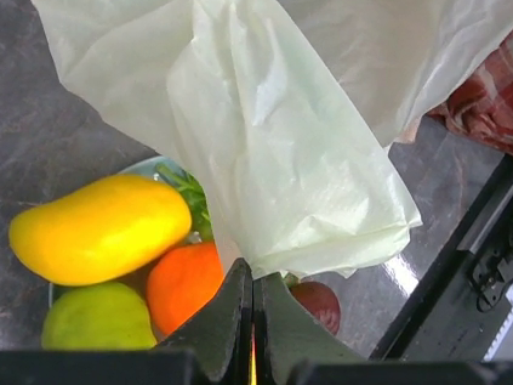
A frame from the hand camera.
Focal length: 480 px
Passing an item from the spot of the yellow mango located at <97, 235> to the spot of the orange located at <186, 277>, which image direction does it move: left or right?
[a] left
[b] right
=> b
Trimming the picture from its right side, which would disappear sooner: the yellow mango or the orange located at <186, 277>?
[a] the yellow mango
[b] the orange
=> b
